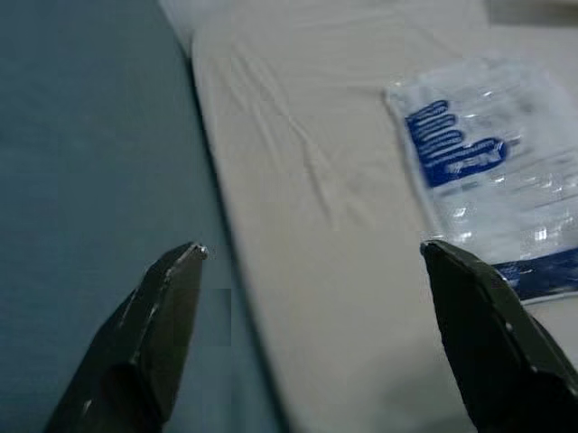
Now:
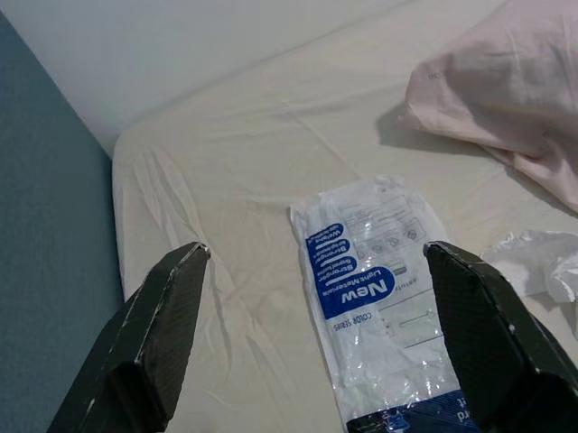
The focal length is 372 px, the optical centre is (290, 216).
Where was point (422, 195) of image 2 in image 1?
[539, 69]
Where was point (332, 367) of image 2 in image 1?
[438, 231]
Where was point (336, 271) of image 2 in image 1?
[441, 144]
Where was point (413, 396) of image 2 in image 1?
[528, 254]
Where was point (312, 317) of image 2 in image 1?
[413, 188]
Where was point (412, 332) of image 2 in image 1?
[528, 197]
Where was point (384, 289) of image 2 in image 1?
[497, 158]
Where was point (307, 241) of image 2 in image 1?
[407, 119]
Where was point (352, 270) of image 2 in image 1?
[460, 142]
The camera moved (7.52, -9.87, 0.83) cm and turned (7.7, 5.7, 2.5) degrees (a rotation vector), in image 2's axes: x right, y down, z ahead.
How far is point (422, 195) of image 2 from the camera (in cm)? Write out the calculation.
Same point in image 1: (539, 69)
Lens distortion: small
With the camera's turn undone = (539, 69) rotated by (-7.7, -5.7, -2.5) degrees = (475, 122)
Disparity in y = 122 − 195 = -73 px
Pixels from centre = 122 − 216 = -94 px
Depth = (focal length × move down − pixels from centre × move ahead) / disparity = (372 × (-9.87) − (-94) × 0.83) / (-73) = (-3671.64 − (-78.02)) / (-73) = -3593.62 / (-73) = 49.2 cm
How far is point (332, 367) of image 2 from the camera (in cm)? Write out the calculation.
Same point in image 1: (438, 231)
Lens distortion: small
With the camera's turn undone = (438, 231) rotated by (-7.7, -5.7, -2.5) degrees = (400, 275)
Disparity in y = 275 − 367 = -92 px
Pixels from centre = 275 − 216 = 59 px
Depth = (focal length × move down − pixels from centre × move ahead) / disparity = (372 × (-9.87) − 59 × 0.83) / (-92) = (-3671.64 − 48.97) / (-92) = -3720.61 / (-92) = 40.4 cm
